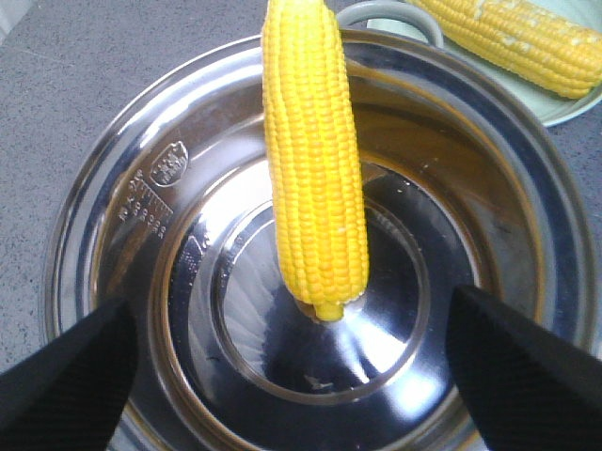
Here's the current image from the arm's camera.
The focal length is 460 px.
Along the gripper's own axes, the corn at (x=310, y=127) is offset from the fingertips by 1 centimeter to the right, 2 centimeters up and 12 centimeters forward.
The light green plate lies ahead of the gripper tips, along the gripper axis, by 25 centimeters.
Compared with the fingertips, the light green plate sits off to the side by 20 centimeters to the right.
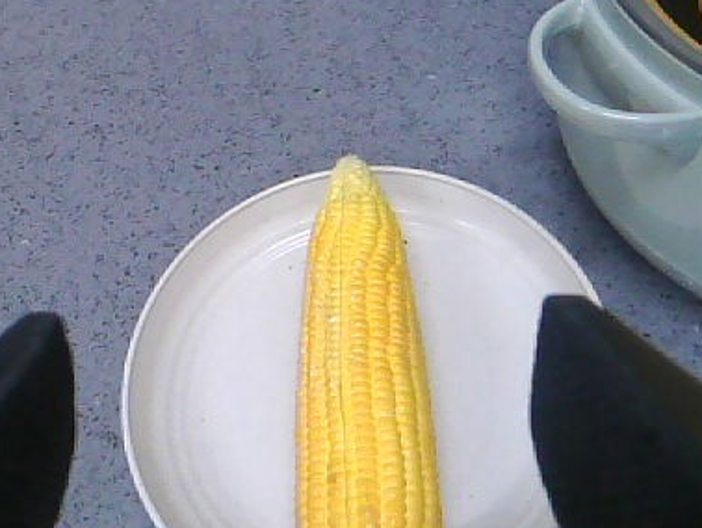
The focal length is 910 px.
Along the gripper's own axes, the corn at (x=368, y=497) is offset from the fingertips by 3 centimeters to the right, 16 centimeters down and 14 centimeters forward.
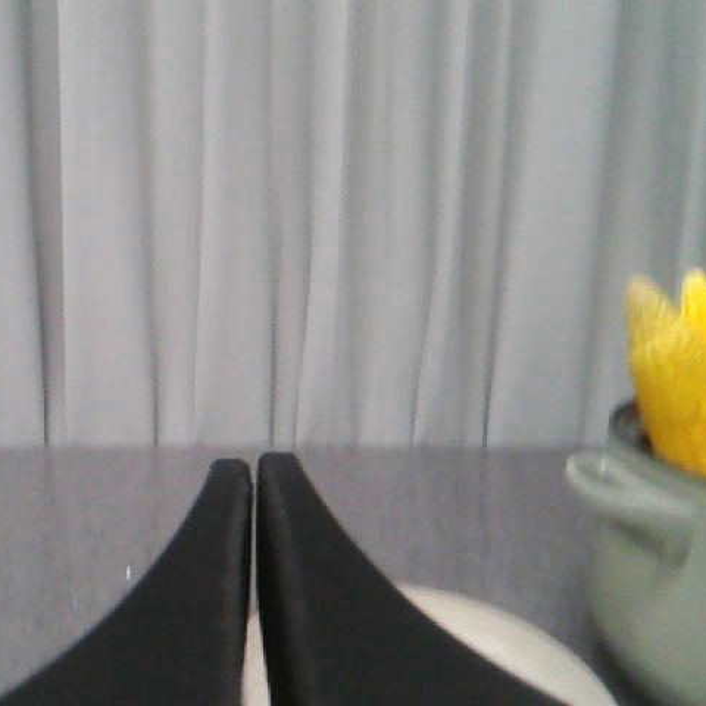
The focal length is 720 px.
Along the gripper's own axes, the grey-green pot is offset from the fingertips by 21 centimeters to the right, 17 centimeters down and 19 centimeters forward.
